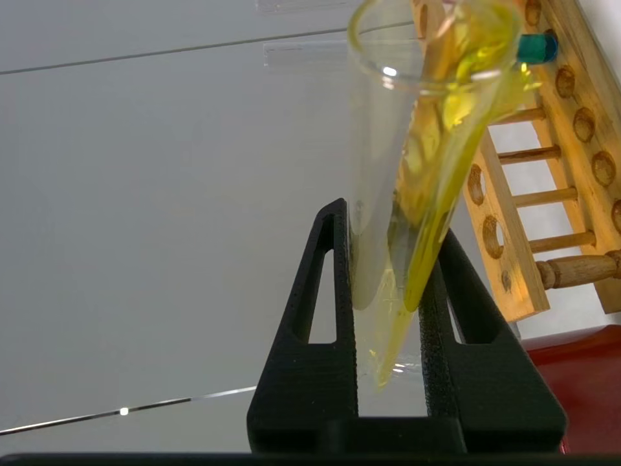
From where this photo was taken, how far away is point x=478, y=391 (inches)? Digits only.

2.7

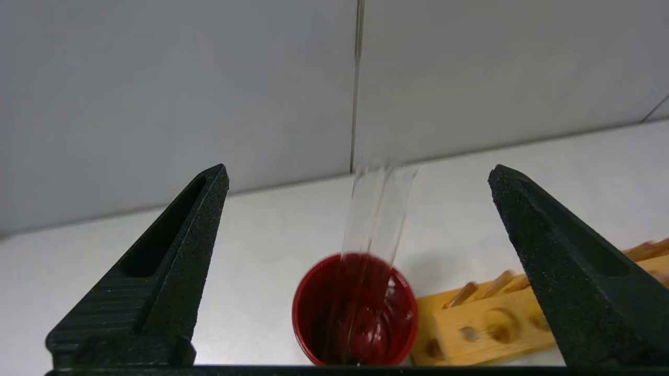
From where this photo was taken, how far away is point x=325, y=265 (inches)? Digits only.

9.5

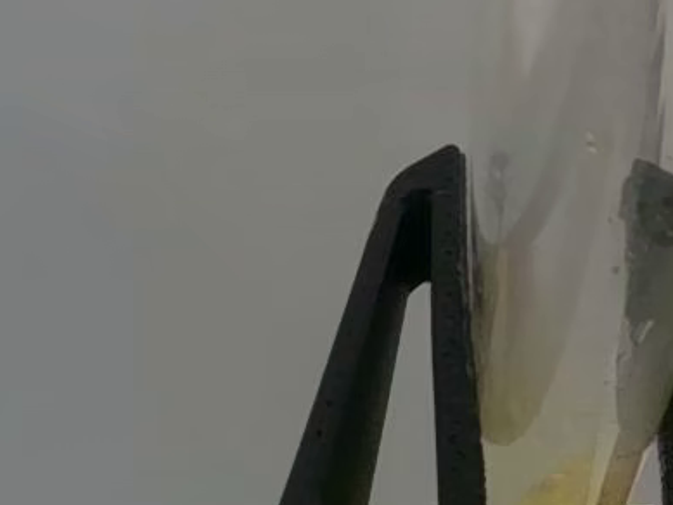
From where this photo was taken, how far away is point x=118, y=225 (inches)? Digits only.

17.0

